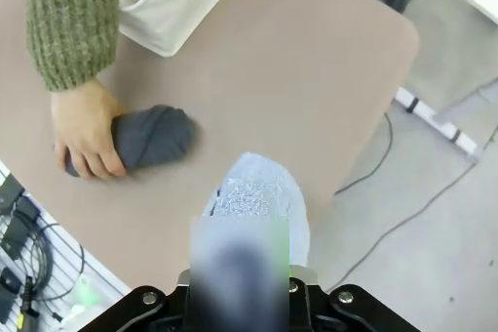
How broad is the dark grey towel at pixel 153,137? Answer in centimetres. It's about 7.6 cm across.
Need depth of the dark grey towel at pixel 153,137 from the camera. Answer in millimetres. About 463 mm.
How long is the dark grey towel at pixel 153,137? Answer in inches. Approximately 4.4 in.
